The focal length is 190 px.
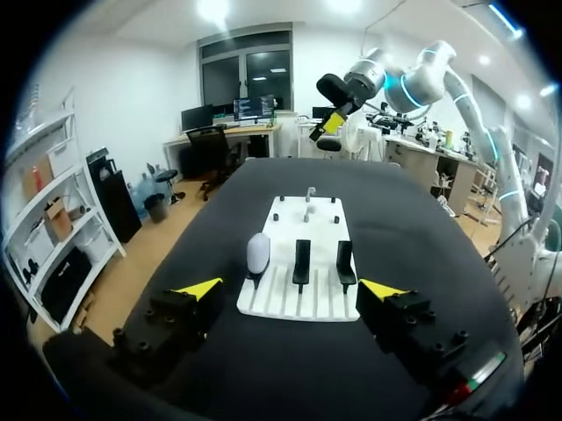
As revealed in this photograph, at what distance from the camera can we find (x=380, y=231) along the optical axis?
0.332m

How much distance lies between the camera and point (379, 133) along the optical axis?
3.564 feet

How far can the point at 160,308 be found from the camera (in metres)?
0.060

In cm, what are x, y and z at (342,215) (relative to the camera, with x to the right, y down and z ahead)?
(11.2, 0.2, 37.4)

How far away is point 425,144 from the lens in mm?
1374

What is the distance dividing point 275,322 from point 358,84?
488mm

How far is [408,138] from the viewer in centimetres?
155.6

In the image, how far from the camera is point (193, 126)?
7.455 feet

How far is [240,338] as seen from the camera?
0.175 meters

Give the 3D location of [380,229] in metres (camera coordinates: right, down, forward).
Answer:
(0.184, 0.030, 0.339)

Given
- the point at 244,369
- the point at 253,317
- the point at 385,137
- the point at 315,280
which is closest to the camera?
the point at 244,369

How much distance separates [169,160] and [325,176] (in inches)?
105.76

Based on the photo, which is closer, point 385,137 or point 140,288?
point 140,288

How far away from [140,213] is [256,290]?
227.1cm

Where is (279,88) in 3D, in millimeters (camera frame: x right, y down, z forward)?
(-149, -1966, 2385)

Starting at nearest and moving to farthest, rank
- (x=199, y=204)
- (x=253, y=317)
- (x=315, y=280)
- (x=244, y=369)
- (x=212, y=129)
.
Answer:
(x=244, y=369) < (x=253, y=317) < (x=315, y=280) < (x=212, y=129) < (x=199, y=204)

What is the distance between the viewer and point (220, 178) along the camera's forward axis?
2326mm

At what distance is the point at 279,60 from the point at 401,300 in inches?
125.76

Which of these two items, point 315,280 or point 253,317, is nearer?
point 253,317

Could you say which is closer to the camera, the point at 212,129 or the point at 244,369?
the point at 244,369

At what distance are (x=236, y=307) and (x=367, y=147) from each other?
1.324 m

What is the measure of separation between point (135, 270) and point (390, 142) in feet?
8.676

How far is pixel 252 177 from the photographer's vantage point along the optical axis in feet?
1.932
